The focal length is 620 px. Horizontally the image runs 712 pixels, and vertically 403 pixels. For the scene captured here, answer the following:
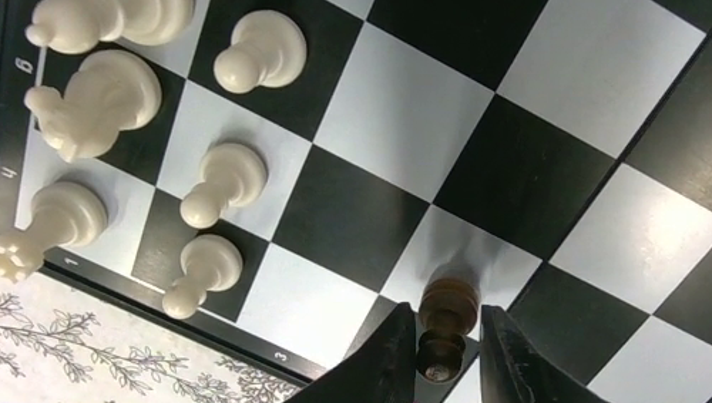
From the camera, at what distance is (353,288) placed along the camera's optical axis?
166 mm

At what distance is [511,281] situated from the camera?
15.4cm

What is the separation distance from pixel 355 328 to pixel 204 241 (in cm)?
4.6

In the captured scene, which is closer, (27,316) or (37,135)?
(37,135)

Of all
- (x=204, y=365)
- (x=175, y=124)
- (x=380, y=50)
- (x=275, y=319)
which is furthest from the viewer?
(x=204, y=365)

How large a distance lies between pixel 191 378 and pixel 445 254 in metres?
0.11

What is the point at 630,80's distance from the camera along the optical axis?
12.5 cm

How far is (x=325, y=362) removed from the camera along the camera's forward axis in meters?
0.18

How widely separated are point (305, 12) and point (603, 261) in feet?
0.30

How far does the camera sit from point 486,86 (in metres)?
0.13

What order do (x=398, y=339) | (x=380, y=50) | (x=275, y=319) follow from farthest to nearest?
(x=275, y=319), (x=380, y=50), (x=398, y=339)

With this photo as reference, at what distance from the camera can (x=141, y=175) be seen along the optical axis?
16.5 centimetres

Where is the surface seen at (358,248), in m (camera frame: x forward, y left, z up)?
(0.160, -0.001, -0.012)

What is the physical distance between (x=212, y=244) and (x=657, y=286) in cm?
11.4

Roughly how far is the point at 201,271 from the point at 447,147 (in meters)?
0.07

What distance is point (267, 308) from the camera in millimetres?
176

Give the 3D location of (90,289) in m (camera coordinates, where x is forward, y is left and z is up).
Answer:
(0.187, 0.074, -0.026)

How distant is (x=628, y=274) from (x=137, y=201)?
0.416ft

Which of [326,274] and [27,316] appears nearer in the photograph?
[326,274]

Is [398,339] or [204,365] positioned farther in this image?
[204,365]

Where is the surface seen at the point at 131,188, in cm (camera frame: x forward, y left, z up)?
(16.8, 5.6, 0.3)

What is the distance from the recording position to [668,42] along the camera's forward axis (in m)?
0.12

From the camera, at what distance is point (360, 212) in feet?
0.51
